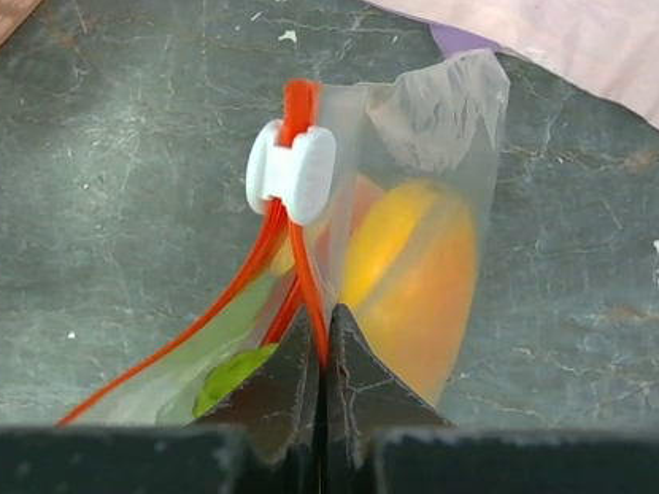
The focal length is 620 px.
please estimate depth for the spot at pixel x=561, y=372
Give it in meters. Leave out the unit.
0.407
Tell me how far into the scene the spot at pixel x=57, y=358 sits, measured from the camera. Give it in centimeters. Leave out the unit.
39.8
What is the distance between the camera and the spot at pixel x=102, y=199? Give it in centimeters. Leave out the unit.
38.3
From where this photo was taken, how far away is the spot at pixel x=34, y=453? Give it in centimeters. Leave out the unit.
3.4
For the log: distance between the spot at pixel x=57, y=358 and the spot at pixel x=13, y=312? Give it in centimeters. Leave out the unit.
4.0
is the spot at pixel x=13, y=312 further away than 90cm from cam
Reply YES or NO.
NO
